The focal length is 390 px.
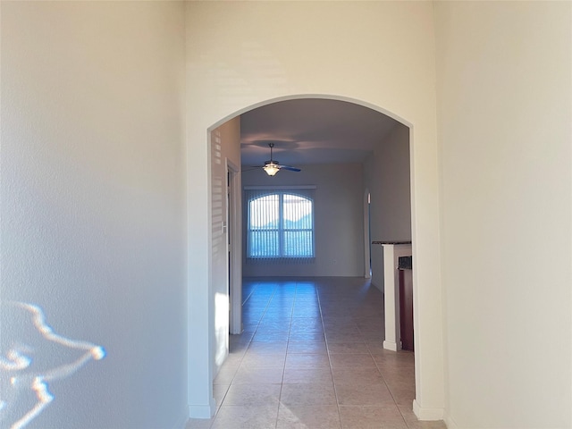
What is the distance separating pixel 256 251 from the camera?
1059 cm

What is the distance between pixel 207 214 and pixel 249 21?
1372 mm

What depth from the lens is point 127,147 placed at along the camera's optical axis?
5.89 ft

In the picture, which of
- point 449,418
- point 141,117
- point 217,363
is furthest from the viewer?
point 217,363

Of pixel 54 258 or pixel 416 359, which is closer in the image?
pixel 54 258

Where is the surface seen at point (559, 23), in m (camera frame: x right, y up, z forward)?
(0.89, 0.62, 1.27)

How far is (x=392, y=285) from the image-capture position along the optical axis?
13.5ft

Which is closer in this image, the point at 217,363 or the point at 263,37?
the point at 263,37

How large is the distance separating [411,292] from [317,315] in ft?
6.71

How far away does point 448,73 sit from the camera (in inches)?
93.7

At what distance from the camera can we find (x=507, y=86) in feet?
5.32

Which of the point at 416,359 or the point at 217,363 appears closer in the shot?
the point at 416,359

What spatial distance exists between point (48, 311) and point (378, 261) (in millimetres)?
7304

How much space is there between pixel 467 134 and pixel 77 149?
1.87m

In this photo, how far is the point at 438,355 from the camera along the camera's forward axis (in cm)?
257

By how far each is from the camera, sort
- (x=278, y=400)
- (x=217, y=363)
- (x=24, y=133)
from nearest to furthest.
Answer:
(x=24, y=133)
(x=278, y=400)
(x=217, y=363)

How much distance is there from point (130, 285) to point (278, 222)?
8.77m

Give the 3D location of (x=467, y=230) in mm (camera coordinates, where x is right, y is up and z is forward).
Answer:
(979, -84, 2090)

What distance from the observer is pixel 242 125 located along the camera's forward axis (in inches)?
237

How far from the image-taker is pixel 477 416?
79.0 inches

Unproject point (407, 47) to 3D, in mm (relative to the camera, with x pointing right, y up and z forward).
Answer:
(826, 1137, 2650)

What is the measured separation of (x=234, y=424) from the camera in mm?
2553

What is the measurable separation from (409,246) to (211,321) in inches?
98.2
